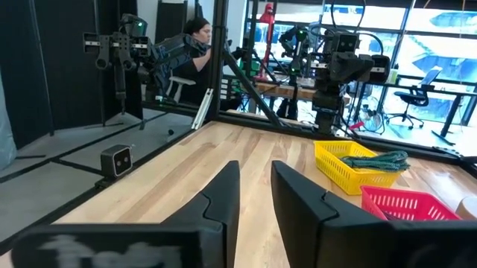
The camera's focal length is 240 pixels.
Tool tip up/down in camera frame to the yellow basket at (350, 178)	down
horizontal and vertical TCP correction for the red basket at (411, 205) (inches; positive means right and down)	[10.3, 7.2]
the yellow basket at (350, 178) horizontal offset from tool tip (inches; use signs: + is right)	7.7
tool tip to the yellow basket at (350, 178) along axis (inches)	11.3
jaw tips to the red basket at (411, 205) forward along the approach axis (inches)	8.5
